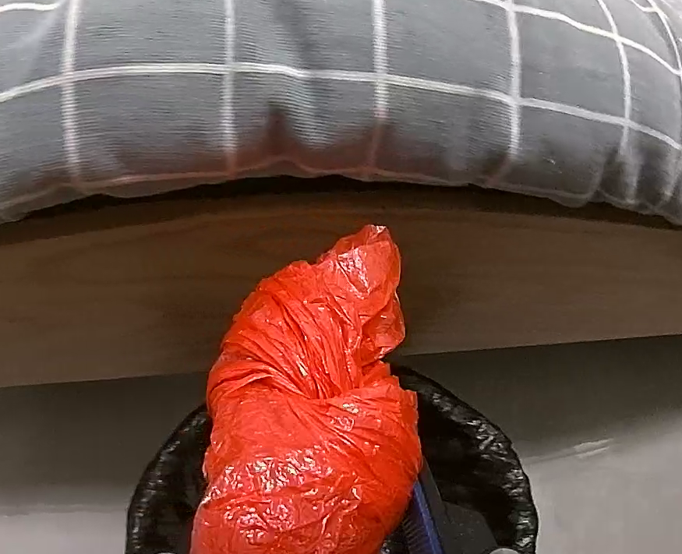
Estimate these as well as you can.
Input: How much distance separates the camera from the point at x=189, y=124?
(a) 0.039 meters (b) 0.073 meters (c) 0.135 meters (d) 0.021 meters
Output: (c) 0.135 meters
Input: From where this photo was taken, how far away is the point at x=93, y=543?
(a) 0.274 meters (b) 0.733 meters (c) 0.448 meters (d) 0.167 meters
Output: (c) 0.448 meters
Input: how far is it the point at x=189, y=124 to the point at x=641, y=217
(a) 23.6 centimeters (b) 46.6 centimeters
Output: (a) 23.6 centimeters
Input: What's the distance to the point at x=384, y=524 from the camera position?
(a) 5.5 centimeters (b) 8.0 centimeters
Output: (b) 8.0 centimeters
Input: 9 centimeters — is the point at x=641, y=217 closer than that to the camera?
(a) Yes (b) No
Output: (b) No
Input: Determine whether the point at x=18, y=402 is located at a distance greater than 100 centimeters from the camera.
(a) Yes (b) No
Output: (b) No
